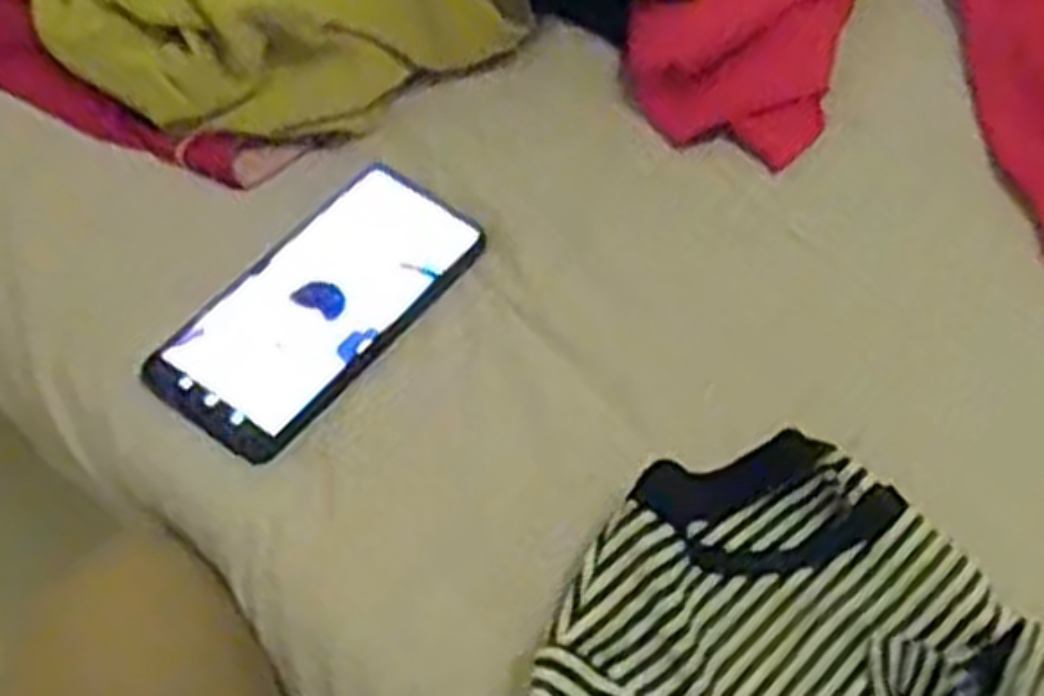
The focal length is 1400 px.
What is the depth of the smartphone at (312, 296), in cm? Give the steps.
Edge pixels: (191, 423), (432, 195)
Physical span parallel to the image plane ≈ 15.8 cm
Span in pixels = √((432 - 191)² + (423 - 195)²) = 332 px
Depth = focal length · physical span / span in pixels = 1400 · 15.8 / 332 = 66.6 cm
